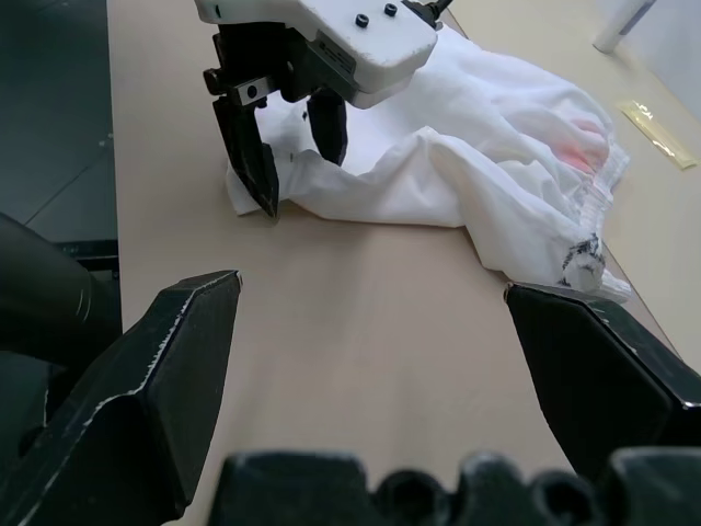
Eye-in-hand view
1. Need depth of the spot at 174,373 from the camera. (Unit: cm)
6.2 cm
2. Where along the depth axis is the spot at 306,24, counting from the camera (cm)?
17.4 cm
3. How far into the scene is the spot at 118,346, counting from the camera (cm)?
6.1 cm
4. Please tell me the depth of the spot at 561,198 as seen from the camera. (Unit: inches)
12.3 in
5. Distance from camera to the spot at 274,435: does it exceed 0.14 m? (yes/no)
yes
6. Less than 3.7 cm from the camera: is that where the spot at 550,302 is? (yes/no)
no
